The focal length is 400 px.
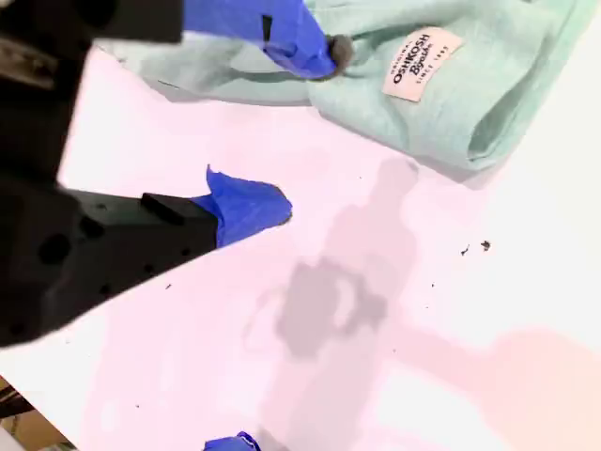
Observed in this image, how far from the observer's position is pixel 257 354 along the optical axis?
0.661 feet

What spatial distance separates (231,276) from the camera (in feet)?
0.714

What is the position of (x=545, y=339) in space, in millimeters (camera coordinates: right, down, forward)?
(79, 48, 146)

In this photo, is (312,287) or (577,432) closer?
(577,432)

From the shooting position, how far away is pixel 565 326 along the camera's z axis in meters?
0.144

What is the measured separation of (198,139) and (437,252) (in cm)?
15.9

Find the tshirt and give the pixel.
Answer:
[441, 94]

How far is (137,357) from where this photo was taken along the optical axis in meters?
0.246

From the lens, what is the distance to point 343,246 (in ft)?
0.608

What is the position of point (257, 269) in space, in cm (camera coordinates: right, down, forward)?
(-3.3, 3.0, 20.9)

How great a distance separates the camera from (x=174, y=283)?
24.0 cm

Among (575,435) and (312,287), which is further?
(312,287)

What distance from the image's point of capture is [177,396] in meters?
0.227

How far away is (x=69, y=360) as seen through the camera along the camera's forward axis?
280 millimetres

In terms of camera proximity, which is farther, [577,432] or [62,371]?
[62,371]

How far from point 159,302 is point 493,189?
19.7 cm

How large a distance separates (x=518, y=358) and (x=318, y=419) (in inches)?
3.55
